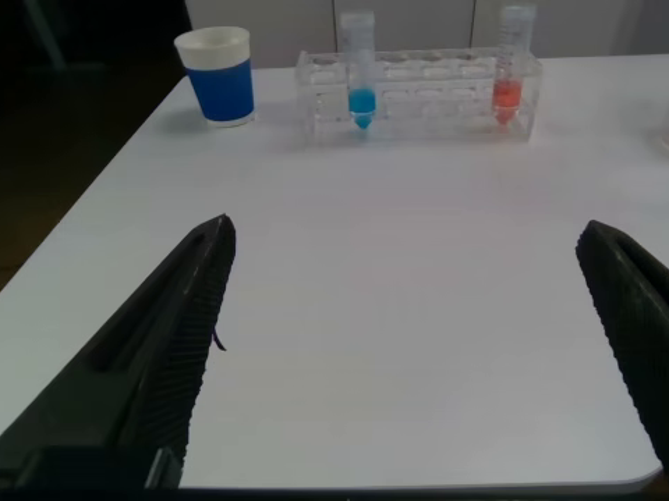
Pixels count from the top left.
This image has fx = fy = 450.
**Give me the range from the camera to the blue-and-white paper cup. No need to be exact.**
Roughly 45 cm.

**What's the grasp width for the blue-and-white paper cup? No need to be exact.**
About 6 cm across.

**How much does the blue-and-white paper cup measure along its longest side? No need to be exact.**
Around 11 cm long.

